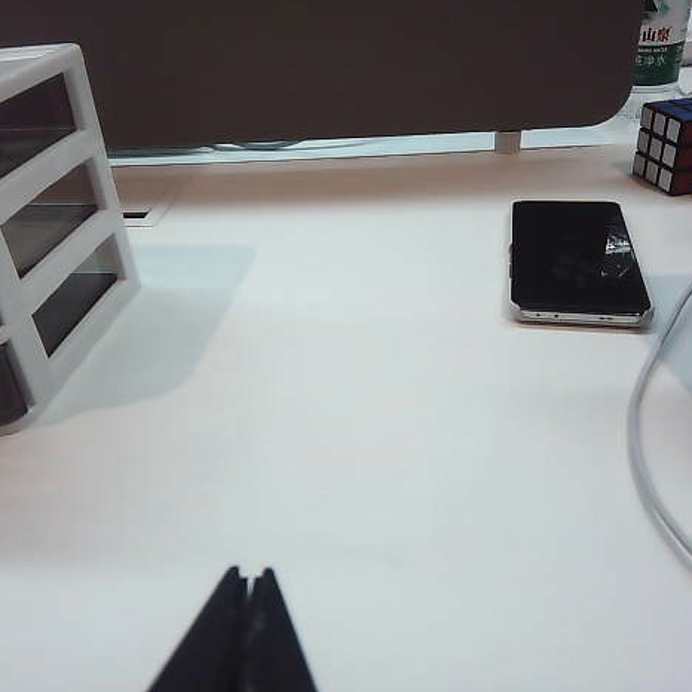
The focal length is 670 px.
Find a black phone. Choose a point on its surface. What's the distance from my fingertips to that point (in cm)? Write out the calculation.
Where the fingertips would meet: at (252, 596), depth ≈ 9.6 cm
Black phone: at (579, 257), depth ≈ 43.5 cm
Forward = object depth - fingertip depth = 43.5 - 9.6 = 33.9 cm
Right of the fingertips ≈ 17.8 cm
Down from the fingertips ≈ -8.6 cm
Total distance = sqrt(forward^2 + right^2 + down^2) = sqrt(33.9^2 + 17.8^2 + (-8.6)^2) = 39.2 cm
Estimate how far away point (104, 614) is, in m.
0.256
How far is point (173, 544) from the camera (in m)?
0.282
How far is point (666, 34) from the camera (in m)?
0.654
